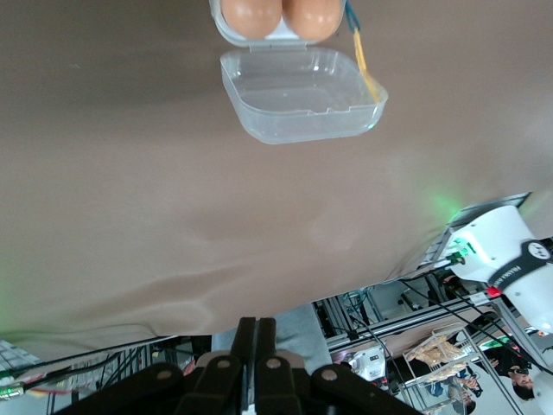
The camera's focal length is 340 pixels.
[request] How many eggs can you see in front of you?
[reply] You can see two eggs.
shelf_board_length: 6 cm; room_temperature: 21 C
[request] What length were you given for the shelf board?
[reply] 6 cm
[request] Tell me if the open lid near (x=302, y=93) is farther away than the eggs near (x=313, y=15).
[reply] yes
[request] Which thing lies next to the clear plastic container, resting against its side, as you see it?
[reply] A thin blue and yellow object, like a brush or tool handle, rests against the container's side.
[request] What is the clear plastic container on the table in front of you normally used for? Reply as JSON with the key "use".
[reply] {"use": "holding or storing small items such as food"}
